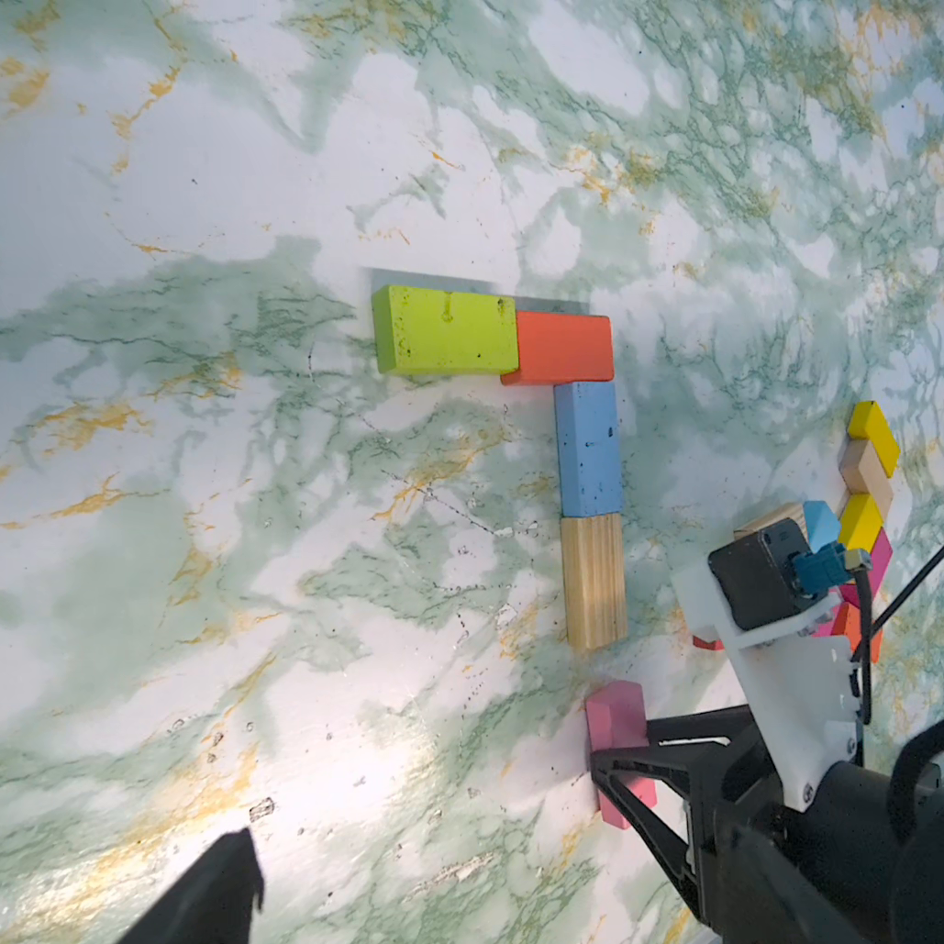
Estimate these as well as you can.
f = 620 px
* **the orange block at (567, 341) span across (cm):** 2.9
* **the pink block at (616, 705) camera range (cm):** 30.2
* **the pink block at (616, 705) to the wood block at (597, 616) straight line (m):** 0.043
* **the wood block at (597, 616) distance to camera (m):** 0.297
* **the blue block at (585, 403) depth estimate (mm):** 292
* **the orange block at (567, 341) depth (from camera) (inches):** 11.2
